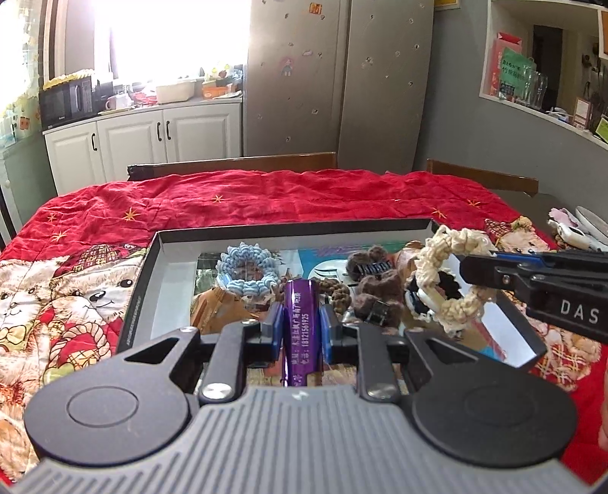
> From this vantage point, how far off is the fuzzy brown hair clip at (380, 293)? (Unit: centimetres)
23.3 cm.
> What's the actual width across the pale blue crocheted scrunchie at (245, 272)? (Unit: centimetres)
5.6 cm.
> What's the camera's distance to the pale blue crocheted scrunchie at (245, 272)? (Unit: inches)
10.1 in.
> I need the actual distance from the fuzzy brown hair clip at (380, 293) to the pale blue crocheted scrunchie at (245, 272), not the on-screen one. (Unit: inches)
4.8 in.
